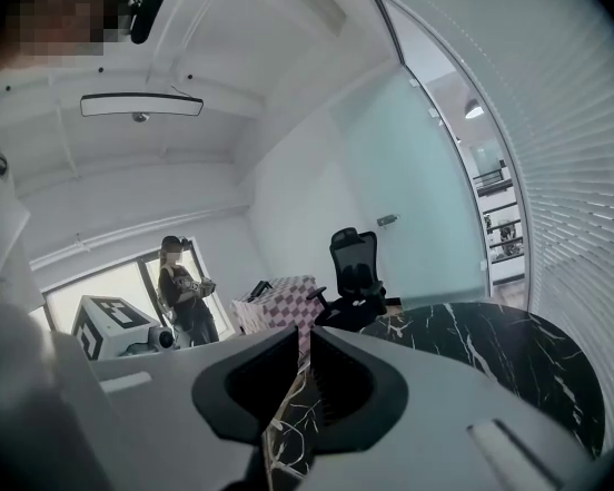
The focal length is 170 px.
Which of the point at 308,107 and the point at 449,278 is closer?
the point at 449,278

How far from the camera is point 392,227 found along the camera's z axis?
1.56 metres

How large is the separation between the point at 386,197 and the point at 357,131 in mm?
750

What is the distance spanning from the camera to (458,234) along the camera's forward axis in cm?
118.4

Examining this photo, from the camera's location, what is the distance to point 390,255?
5.375ft

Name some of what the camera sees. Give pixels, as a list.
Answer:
- person [184,292]

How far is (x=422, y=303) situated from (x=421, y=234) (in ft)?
2.51

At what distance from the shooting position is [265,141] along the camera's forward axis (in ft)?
7.58

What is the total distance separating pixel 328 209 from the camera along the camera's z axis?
1.96 metres

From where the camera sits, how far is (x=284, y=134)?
205.4cm

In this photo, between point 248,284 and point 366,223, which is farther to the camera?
point 248,284

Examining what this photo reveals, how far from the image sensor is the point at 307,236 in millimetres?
2273

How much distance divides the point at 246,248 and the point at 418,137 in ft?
10.06

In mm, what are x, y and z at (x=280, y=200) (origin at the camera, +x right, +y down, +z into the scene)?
(-390, -665, 2418)

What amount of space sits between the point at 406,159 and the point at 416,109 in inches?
19.54

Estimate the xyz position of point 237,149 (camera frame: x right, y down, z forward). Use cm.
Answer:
(-133.5, -183.0, 279.7)

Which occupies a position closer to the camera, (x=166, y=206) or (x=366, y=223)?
(x=366, y=223)

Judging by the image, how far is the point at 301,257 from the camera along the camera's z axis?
244.2 cm
